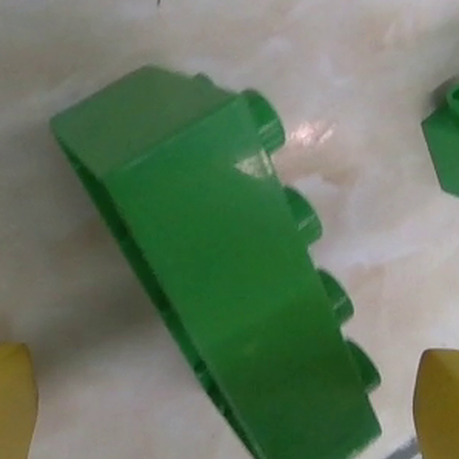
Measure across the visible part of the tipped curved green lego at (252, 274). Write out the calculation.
Real span ≈ 6.9 cm
Endpoints: (134, 73), (358, 454)
Span in pixels = √((358 - 134)² + (454 - 73)²) = 442 px
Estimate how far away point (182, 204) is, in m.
0.07
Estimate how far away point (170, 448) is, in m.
0.12
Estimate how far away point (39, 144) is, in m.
0.09
